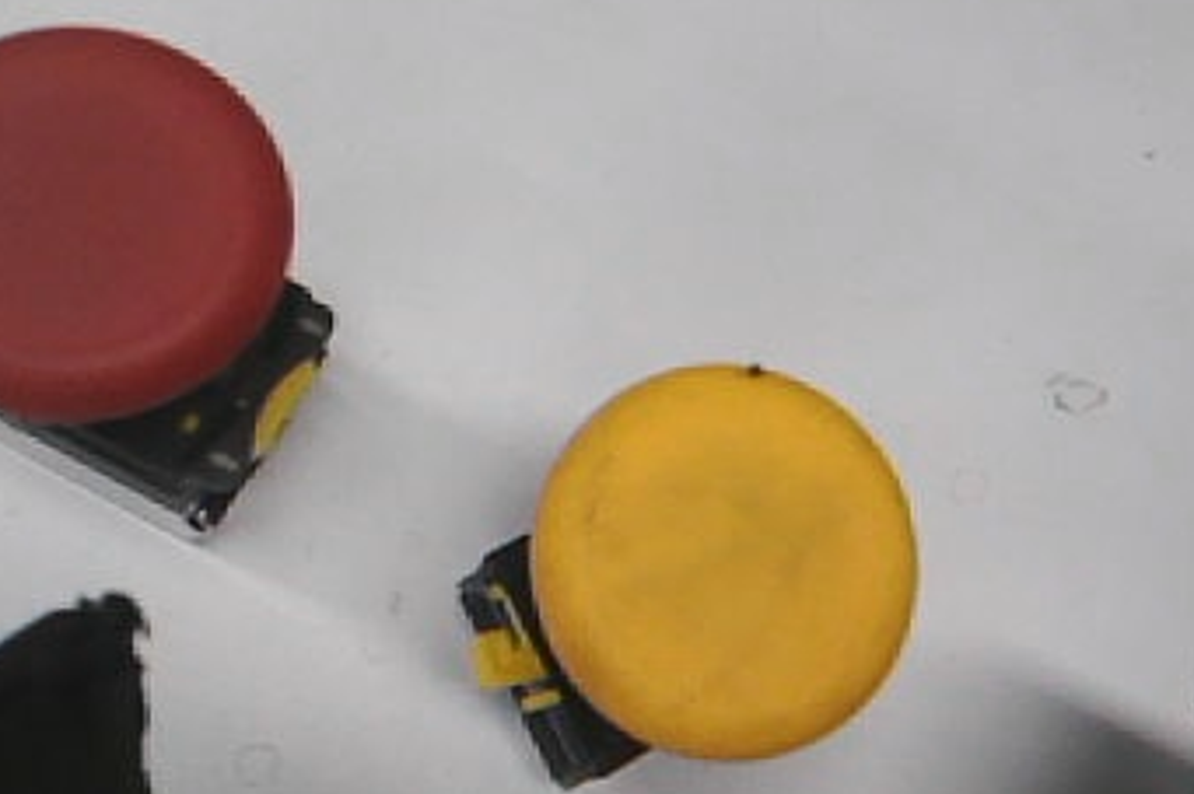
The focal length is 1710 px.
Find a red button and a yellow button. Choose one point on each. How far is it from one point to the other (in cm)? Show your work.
Red button: pixel (71, 229), depth ≈ 15.9 cm
Yellow button: pixel (726, 533), depth ≈ 16.5 cm
Gap across the image ≈ 6.7 cm
Depth gap = 16.5 - 15.9 = 0.6 cm
Straight-line distance = √(gap across the image² + depth gap²) = √(6.7² + 0.6²) = 6.7 cm
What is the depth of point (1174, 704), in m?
0.25
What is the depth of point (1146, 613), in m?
0.25
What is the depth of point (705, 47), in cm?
26.2
